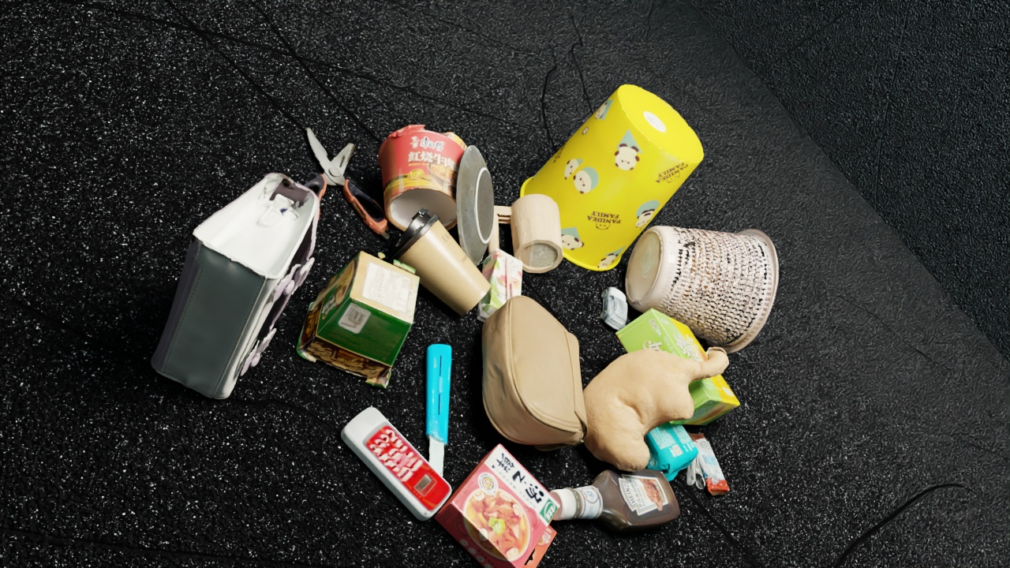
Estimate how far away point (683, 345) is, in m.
1.074
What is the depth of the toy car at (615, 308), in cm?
121.7
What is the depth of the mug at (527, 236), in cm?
117.4
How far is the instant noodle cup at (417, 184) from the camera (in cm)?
105.7
